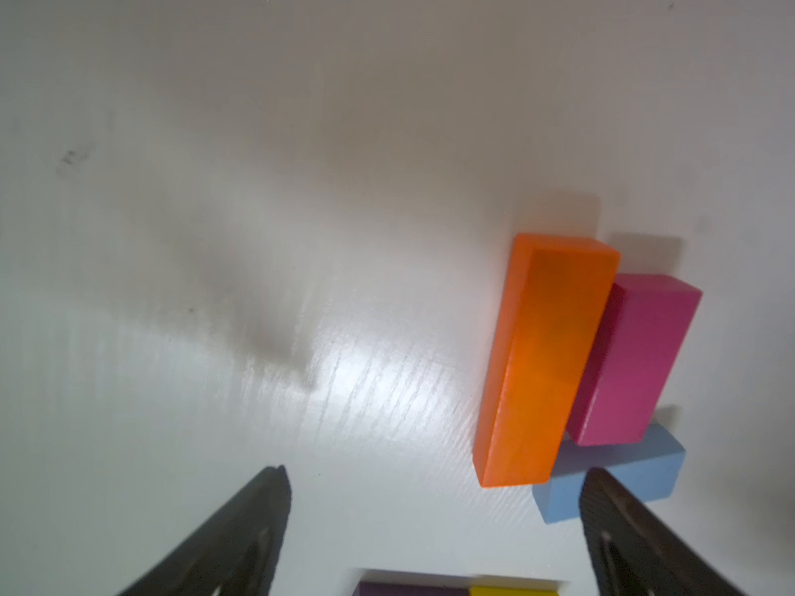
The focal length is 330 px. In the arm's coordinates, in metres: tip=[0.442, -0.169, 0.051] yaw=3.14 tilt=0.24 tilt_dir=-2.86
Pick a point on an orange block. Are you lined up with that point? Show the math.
Orange block: at (561, 274)
Where the gripper would land: (415, 401)
Gap right in the image: about 0.042 m
Gap up in the image: about 0.051 m
Image right, in the arm's axes = (cos(yaw), sin(yaw)) = (cos(3.14), sin(3.14)) = (-1.000, 0.002)
Image up, in the arm's axes = (-sin(yaw), cos(yaw)) = (-0.002, -1.000)
Move = gap right * image right + gap up * image up = 0.042 * (-1.000, 0.002) + 0.051 * (-0.002, -1.000) = (-0.042, -0.051) m
New position = tip + move = (0.442, -0.169) + (-0.042, -0.051) = (0.400, -0.220) m
Distance to move = sqrt((-0.042)^2 + (-0.051)^2) = 0.066 m
Lined up (within 0.02 m)? 0.066 >= 0.02, so no
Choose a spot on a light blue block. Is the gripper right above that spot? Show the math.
Light blue block: at (643, 464)
Where the gripper would land: (415, 401)
Gap right in the image: about 0.095 m
Gap up in the image: about -0.034 m
Image right, in the arm's axes = (cos(yaw), sin(yaw)) = (cos(3.14), sin(3.14)) = (-1.000, 0.002)
Image up, in the arm's axes = (-sin(yaw), cos(yaw)) = (-0.002, -1.000)
Move = gap right * image right + gap up * image up = 0.095 * (-1.000, 0.002) + (-0.034) * (-0.002, -1.000) = (-0.095, 0.034) m
New position = tip + move = (0.442, -0.169) + (-0.095, 0.034) = (0.347, -0.135) m
Distance to move = sqrt((-0.095)^2 + 0.034^2) = 0.101 m
Lined up (within 0.02 m)? 0.101 >= 0.02, so no
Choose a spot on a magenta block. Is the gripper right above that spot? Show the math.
Magenta block: at (653, 303)
Where the gripper would land: (415, 401)
Gap right in the image: about 0.077 m
Gap up in the image: about 0.039 m
Image right, in the arm's axes = (cos(yaw), sin(yaw)) = (cos(3.14), sin(3.14)) = (-1.000, 0.002)
Image up, in the arm's axes = (-sin(yaw), cos(yaw)) = (-0.002, -1.000)
Move = gap right * image right + gap up * image up = 0.077 * (-1.000, 0.002) + 0.039 * (-0.002, -1.000) = (-0.077, -0.039) m
New position = tip + move = (0.442, -0.169) + (-0.077, -0.039) = (0.365, -0.208) m
Distance to move = sqrt((-0.077)^2 + (-0.039)^2) = 0.086 m
Lined up (within 0.02 m)? 0.086 >= 0.02, so no
